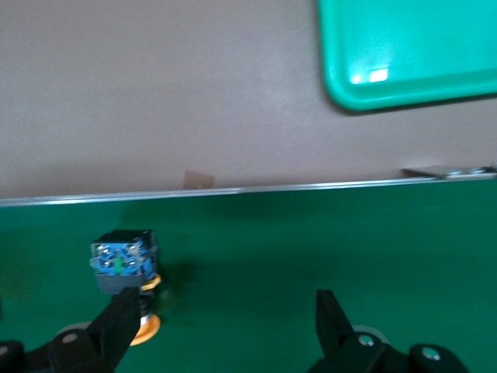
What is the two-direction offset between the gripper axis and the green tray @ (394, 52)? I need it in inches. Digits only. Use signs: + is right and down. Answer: 5.3, -6.4
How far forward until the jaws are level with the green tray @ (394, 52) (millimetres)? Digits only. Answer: 109
